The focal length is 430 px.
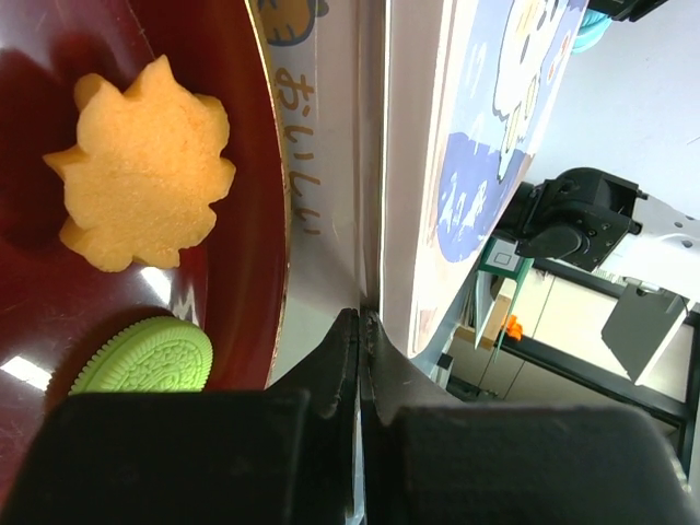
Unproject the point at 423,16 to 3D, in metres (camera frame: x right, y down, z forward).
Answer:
(0.013, -0.048, 0.082)

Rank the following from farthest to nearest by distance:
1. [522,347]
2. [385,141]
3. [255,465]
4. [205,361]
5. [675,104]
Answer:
[522,347]
[675,104]
[205,361]
[385,141]
[255,465]

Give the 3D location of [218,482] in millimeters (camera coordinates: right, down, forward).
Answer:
(-10, 16, 30)

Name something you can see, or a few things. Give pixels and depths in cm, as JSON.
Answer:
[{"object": "pink tin", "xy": [481, 164], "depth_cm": 14.9}, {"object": "glossy red plate", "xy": [260, 219], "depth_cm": 12.7}, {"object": "leaf-edged orange cookie", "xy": [142, 164], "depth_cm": 8.8}]

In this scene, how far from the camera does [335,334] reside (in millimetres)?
117

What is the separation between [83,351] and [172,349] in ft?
0.078

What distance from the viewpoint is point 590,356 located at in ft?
11.205

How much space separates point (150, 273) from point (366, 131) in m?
0.071

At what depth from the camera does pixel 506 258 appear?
73.2cm

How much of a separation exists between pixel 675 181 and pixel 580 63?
9.42 inches

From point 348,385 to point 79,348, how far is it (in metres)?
0.073

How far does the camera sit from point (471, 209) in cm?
16.0

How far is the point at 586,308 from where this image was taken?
347.3cm

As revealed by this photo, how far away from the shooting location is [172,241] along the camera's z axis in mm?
103

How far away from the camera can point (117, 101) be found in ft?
0.257

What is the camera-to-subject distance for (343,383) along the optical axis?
0.276 feet

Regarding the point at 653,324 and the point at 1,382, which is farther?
the point at 653,324

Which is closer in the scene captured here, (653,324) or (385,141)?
(385,141)
